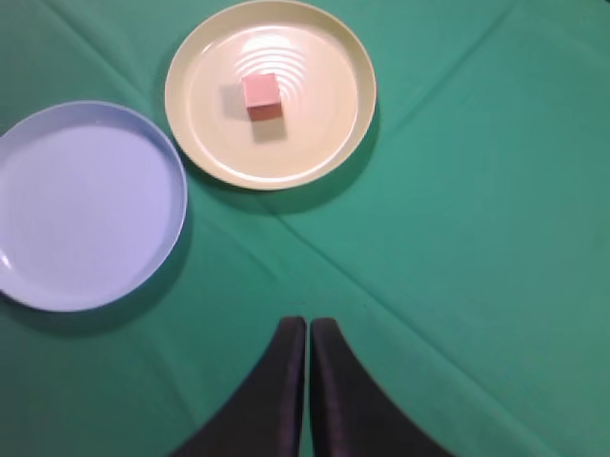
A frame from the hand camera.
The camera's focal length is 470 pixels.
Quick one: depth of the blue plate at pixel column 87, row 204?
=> 410 mm.
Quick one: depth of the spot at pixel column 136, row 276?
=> 392 mm.
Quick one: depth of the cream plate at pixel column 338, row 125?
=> 420 mm.
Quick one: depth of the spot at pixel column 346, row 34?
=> 428 mm.
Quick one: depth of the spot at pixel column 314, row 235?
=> 403 mm.
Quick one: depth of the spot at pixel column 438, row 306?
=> 384 mm.
